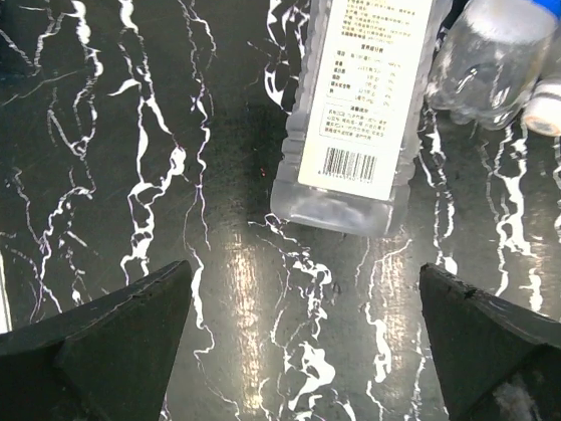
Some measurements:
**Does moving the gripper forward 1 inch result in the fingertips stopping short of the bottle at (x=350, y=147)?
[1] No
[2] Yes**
2

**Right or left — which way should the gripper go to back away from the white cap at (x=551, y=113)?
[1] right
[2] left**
2

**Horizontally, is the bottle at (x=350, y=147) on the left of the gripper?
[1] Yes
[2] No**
2

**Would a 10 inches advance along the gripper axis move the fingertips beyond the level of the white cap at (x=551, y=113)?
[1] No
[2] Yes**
2

